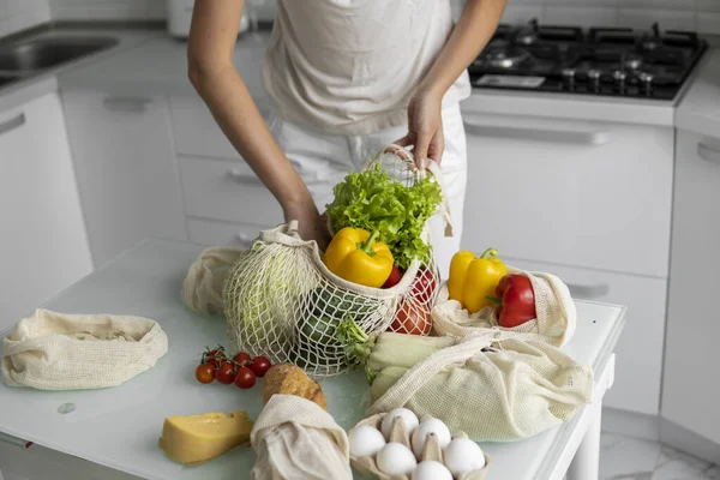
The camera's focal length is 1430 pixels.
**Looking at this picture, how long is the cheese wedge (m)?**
Roughly 0.12 m.

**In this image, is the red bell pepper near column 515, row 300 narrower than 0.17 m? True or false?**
True.

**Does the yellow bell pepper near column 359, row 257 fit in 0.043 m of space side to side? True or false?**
False.

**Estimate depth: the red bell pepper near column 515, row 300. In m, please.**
Roughly 1.98 m.

